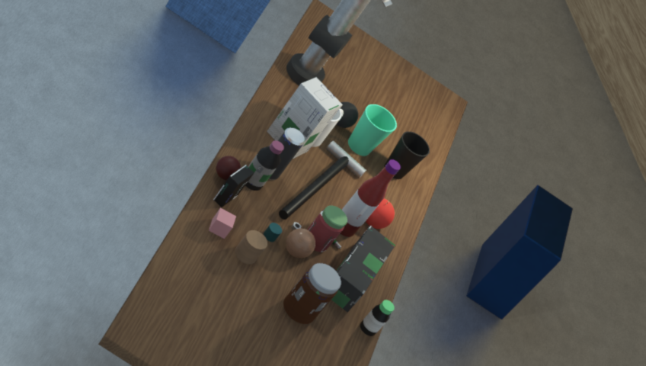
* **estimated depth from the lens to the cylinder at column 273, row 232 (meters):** 3.1
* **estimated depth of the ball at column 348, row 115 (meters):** 3.5
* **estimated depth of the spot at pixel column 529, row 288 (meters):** 4.6
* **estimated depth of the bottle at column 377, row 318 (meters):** 3.1
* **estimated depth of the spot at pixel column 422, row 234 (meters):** 4.8
